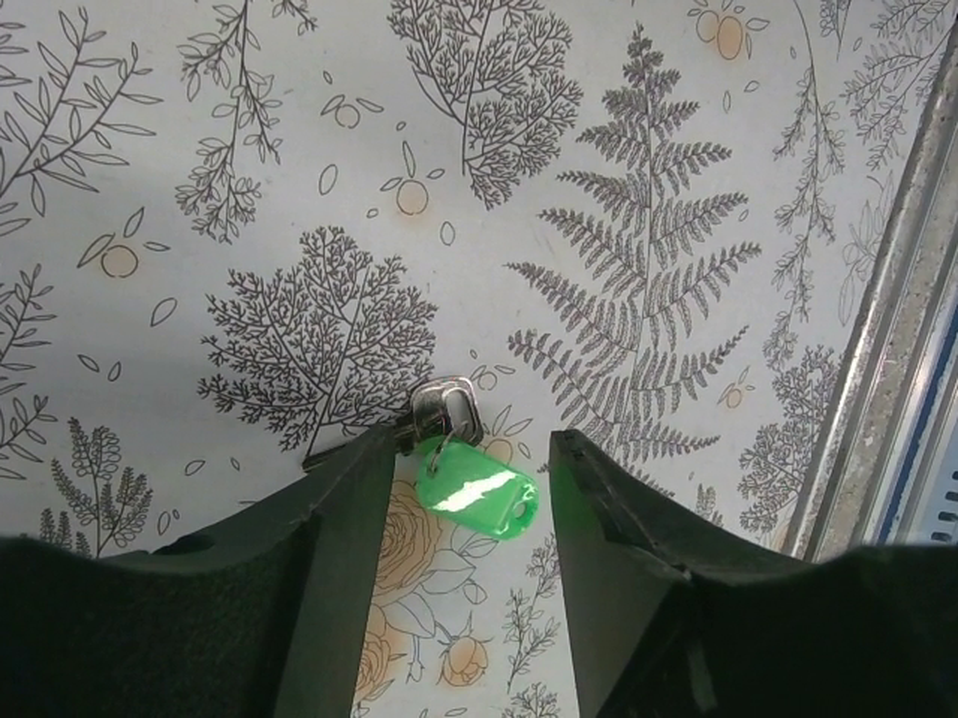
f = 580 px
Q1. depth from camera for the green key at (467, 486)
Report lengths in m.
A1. Roughly 0.168 meters

